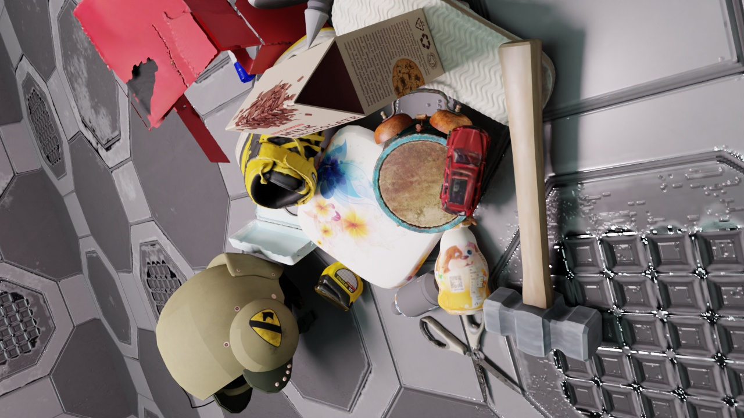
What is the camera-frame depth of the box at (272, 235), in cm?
89.3
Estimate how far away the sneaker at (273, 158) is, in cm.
65.6
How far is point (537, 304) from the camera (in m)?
0.505
